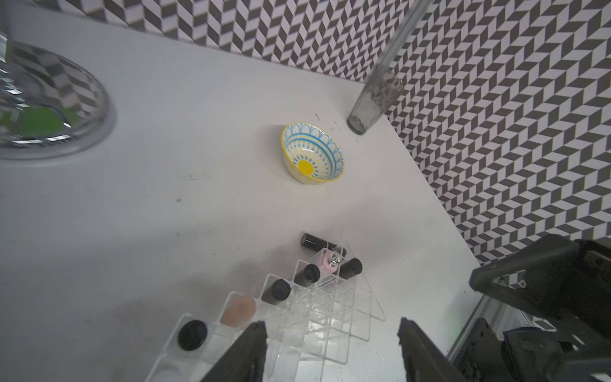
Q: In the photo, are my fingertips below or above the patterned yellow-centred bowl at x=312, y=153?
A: below
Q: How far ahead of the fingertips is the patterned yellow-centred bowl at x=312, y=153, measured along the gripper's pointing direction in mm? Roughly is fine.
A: 358 millimetres
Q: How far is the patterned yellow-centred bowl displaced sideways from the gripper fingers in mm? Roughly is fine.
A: left by 21 millimetres
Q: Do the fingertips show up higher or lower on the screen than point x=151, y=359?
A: higher
